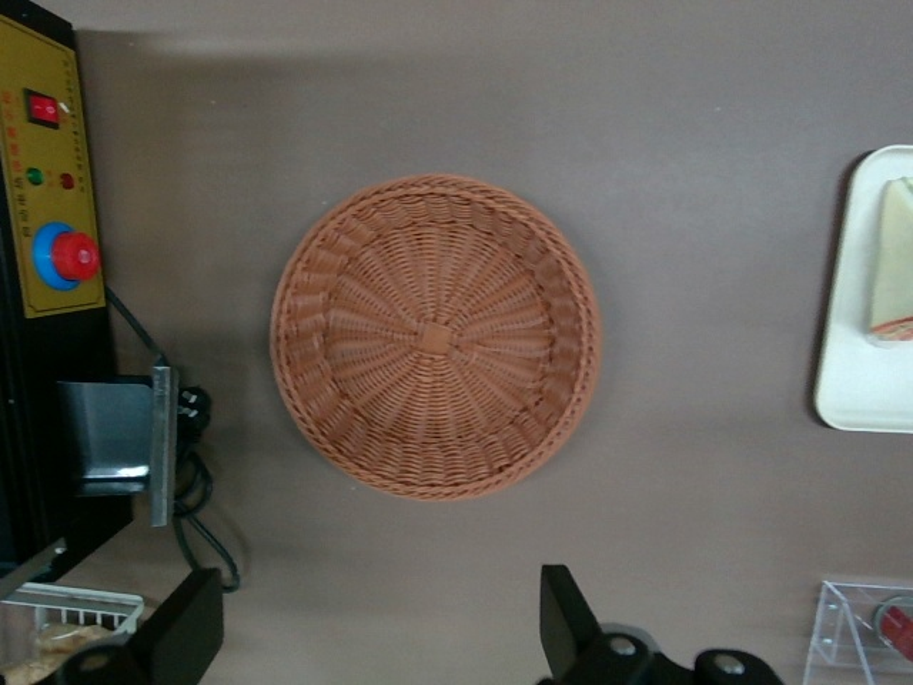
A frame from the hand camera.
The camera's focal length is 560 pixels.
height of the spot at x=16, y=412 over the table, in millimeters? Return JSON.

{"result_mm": 130}

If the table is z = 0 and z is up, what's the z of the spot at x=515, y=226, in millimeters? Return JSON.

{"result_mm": 46}

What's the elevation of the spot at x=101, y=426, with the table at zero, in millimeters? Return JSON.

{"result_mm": 70}

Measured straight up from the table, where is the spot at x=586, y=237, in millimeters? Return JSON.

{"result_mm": 0}

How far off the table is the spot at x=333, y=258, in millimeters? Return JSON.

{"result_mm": 31}

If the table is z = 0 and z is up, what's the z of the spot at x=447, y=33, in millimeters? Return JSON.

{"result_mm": 0}

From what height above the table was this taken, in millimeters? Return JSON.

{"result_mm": 533}

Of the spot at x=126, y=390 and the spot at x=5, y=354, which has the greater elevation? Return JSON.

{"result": "spot at x=5, y=354"}

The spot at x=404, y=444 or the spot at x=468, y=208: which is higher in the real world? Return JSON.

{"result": "spot at x=468, y=208"}

